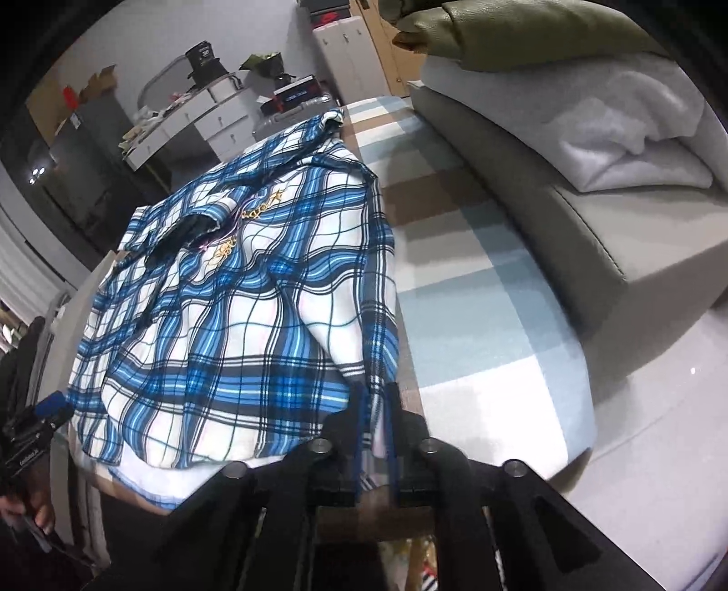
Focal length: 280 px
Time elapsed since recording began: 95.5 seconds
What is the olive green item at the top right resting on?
A light grey folded fabric
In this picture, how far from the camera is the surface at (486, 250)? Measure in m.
0.161 meters
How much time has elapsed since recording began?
95.5 seconds have elapsed since recording began.
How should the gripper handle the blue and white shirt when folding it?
Pinch the fabric gently by its edge and move it slowly so it doesn't bunch up.
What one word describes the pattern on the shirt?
Plaid
